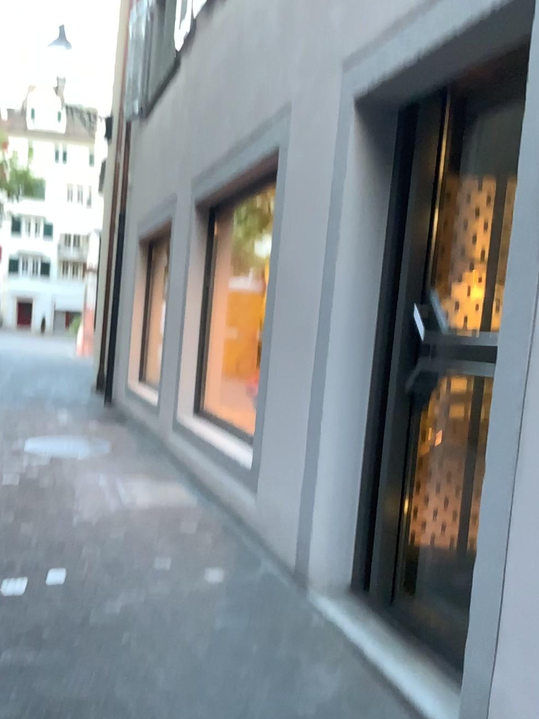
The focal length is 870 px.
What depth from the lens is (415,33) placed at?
306 cm

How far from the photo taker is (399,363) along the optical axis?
3537 mm

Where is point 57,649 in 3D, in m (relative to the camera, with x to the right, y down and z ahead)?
(-0.74, 1.01, 3.00)

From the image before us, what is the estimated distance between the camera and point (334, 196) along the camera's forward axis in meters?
3.82

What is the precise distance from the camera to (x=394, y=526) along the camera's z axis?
372 cm

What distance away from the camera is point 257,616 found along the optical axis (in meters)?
3.43

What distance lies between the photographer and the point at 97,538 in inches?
172

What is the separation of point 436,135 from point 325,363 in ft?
3.40

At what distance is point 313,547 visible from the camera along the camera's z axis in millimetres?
3725

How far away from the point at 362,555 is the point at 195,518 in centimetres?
156

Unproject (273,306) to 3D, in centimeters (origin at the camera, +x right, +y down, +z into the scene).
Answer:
(2, -26, 437)

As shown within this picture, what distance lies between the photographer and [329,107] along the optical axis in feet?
12.6

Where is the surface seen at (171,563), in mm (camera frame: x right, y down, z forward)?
(-460, 954, 4045)

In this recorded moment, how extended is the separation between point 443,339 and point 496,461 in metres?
1.23

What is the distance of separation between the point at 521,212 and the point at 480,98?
1.42 metres

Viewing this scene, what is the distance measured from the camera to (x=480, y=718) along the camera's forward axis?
2272 millimetres
